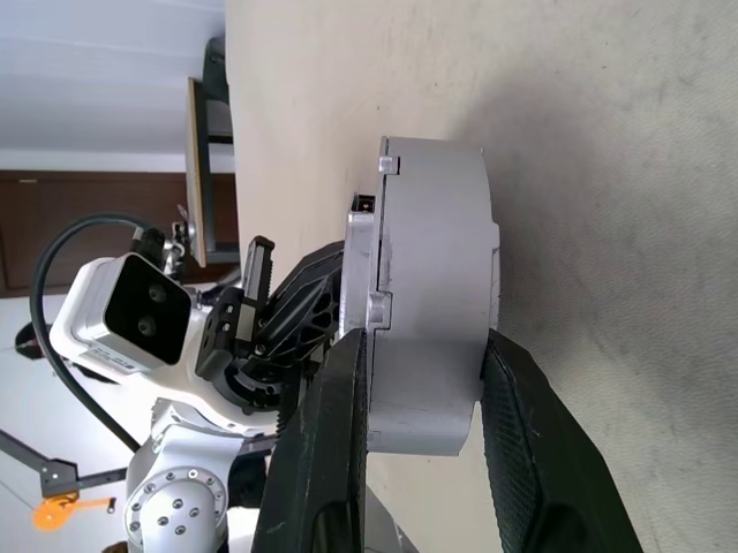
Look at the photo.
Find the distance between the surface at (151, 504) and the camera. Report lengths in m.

The camera is 0.262 m from the surface at (151, 504).

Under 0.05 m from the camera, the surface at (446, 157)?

No.

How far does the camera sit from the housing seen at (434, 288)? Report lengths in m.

The housing seen at (434, 288) sits about 0.090 m away.

